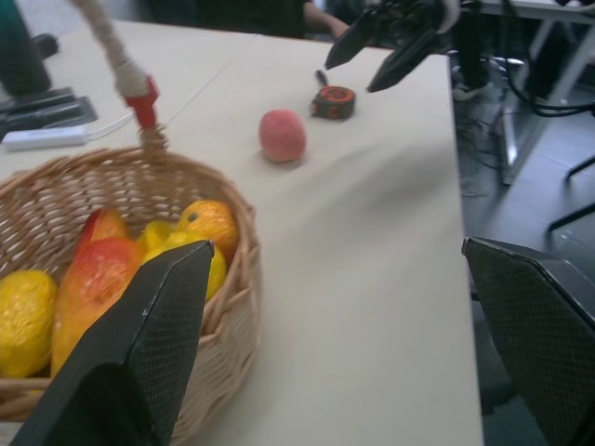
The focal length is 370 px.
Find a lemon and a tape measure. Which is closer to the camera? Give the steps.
Lemon: pixel (28, 290), depth ≈ 23.7 cm
Tape measure: pixel (333, 102), depth ≈ 50.3 cm
Compare the depths: 23.7 < 50.3
Closer to the camera: lemon
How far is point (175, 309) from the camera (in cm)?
7.3
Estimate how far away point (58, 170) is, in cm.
26.0
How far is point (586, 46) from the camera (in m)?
1.160
